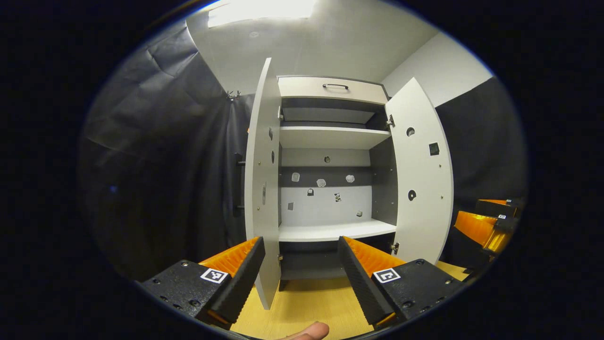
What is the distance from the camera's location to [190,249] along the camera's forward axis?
0.46 m

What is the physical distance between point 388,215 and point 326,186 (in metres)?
0.34

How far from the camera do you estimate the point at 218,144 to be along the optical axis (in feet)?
2.67

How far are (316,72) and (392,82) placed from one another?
1170 millimetres

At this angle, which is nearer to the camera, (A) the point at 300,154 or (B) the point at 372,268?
(B) the point at 372,268

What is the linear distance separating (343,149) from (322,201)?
32.7 centimetres

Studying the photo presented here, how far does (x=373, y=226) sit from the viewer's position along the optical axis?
55.6 centimetres

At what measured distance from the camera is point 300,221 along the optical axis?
0.73 meters

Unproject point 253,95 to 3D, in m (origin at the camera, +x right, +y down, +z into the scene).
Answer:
(-0.372, -0.660, 0.971)

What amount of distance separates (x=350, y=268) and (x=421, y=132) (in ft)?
1.62

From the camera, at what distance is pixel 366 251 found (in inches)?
4.22

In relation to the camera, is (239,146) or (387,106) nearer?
(387,106)

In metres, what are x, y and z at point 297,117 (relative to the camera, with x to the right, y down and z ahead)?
(-0.029, -0.325, 0.742)

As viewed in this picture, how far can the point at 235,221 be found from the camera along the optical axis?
0.84 meters

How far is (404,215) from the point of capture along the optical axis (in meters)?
0.44

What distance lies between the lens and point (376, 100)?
21.24 inches

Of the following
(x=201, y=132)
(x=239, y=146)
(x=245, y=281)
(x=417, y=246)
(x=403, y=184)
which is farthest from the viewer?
(x=239, y=146)

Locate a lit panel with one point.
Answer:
[261,7]
